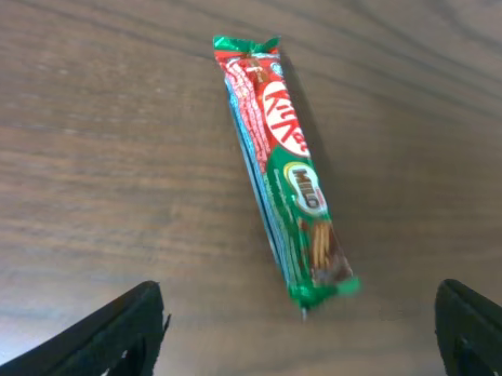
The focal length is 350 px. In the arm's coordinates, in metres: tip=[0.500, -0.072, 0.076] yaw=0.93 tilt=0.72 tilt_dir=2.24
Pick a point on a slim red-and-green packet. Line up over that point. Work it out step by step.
Slim red-and-green packet: pixel (306, 250)
Where the gripper would land: (257, 293)
Error right in the image ~ 0.019 m
Error up in the image ~ 0.020 m
Image right, in the arm's axes = (cos(yaw), sin(yaw)) = (cos(0.93), sin(0.93)) = (0.598, 0.802)
Image up, in the arm's axes = (-sin(yaw), cos(yaw)) = (-0.802, 0.598)
Move = error right * image right + error up * image up = 0.019 * (0.598, 0.802) + 0.020 * (-0.802, 0.598) = (-0.005, 0.027) m
New position = tip + move = (0.500, -0.072) + (-0.005, 0.027) = (0.495, -0.045) m
Length of the move = sqrt((-0.005)**2 + 0.027**2) = 0.027 m
Lined up already (within 0.02 m)? 0.027 >= 0.02, so no
